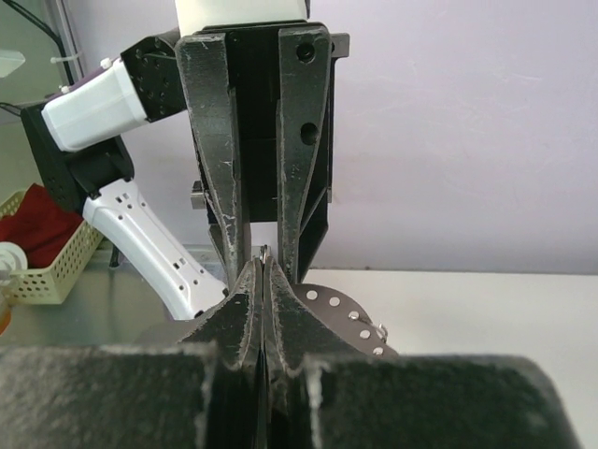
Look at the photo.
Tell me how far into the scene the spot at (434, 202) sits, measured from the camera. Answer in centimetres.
Somewhere near 75.1 centimetres.
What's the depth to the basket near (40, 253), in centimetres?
Somewhere near 71.8 centimetres.
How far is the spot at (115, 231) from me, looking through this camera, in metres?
It's roughly 0.450 metres from the lens.
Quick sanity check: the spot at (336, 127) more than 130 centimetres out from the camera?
no
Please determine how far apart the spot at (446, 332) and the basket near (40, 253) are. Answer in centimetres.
Around 72.6 centimetres, point to point.
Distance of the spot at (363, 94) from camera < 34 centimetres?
no
